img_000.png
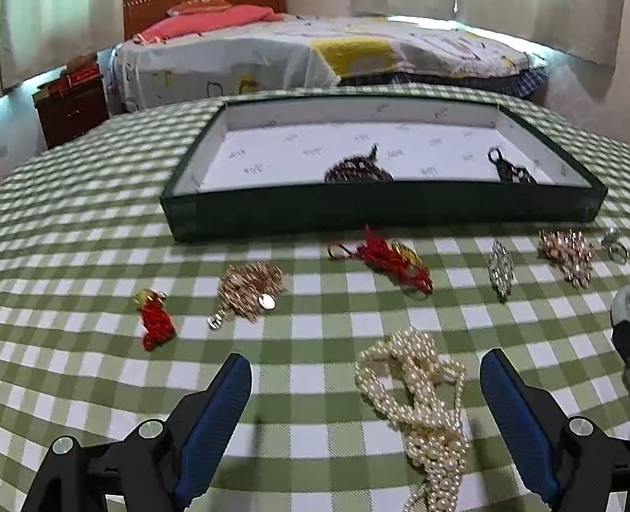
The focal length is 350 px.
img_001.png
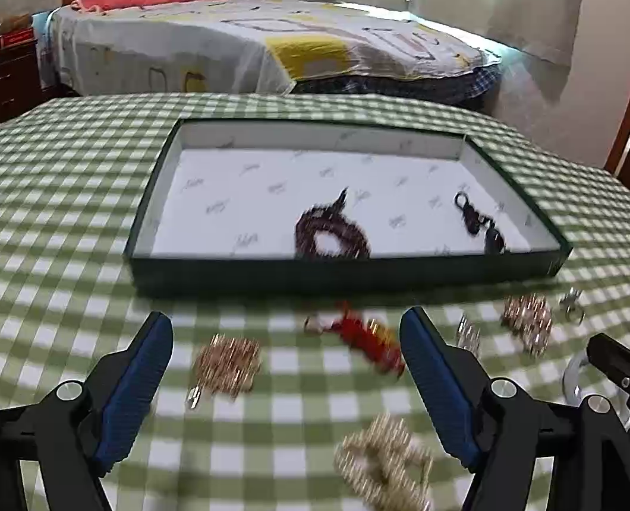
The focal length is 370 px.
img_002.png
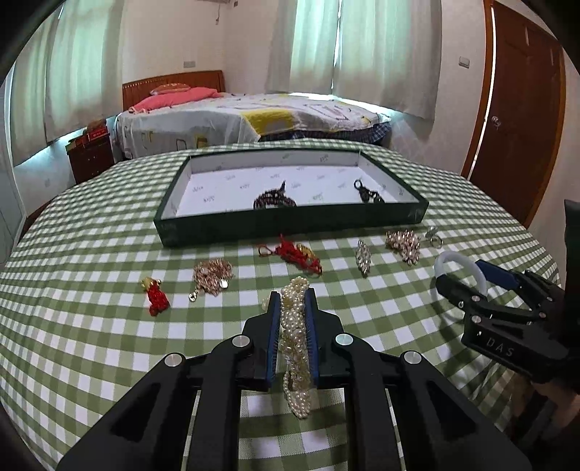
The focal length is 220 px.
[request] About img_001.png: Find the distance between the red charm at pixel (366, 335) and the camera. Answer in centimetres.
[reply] 20.1 centimeters
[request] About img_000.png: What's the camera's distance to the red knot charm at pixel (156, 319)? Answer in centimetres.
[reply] 16.3 centimeters
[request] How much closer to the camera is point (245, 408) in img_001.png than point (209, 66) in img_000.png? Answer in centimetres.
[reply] 68.8 centimeters
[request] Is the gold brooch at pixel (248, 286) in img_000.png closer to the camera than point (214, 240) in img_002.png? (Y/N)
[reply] Y
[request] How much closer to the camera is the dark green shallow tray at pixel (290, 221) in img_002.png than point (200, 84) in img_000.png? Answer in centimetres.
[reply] 71.5 centimeters
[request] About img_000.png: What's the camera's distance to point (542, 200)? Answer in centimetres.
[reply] 20.7 centimeters
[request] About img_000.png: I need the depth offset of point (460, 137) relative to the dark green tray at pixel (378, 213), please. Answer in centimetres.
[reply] 13.1 centimeters
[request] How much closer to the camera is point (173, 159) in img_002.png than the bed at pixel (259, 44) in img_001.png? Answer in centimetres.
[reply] 14.3 centimeters
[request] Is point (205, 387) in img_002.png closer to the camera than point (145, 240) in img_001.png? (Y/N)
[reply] Y
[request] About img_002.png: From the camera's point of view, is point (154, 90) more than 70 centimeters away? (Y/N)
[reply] Y
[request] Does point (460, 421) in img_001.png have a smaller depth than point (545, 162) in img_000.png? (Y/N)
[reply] Y
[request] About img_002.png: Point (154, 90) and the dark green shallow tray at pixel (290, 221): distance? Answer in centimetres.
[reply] 251.9 centimeters
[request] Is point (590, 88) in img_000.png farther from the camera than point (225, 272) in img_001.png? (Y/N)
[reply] Y
